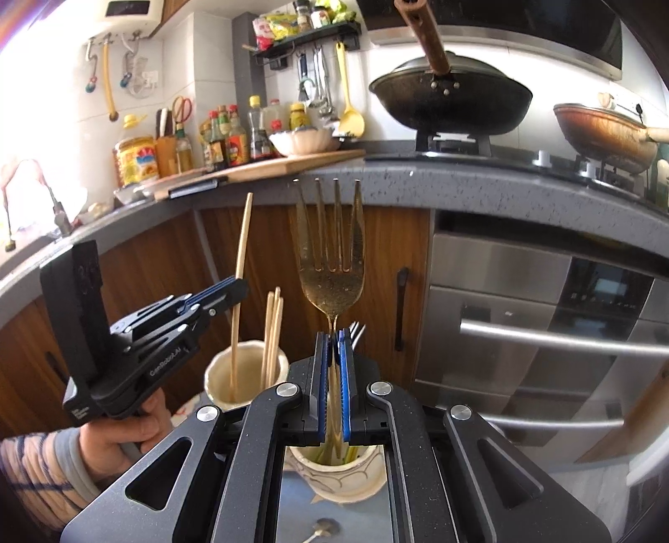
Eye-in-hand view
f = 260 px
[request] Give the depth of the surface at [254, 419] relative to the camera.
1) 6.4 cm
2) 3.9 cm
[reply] 1
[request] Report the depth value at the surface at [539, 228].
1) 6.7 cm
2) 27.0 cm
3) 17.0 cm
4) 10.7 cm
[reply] 2
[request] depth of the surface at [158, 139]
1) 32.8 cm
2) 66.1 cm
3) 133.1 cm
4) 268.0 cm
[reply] 2
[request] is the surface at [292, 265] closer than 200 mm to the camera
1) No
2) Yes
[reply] 1
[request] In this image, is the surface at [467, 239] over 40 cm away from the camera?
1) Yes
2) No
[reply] 2
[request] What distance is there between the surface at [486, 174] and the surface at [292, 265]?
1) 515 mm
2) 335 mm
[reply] 2
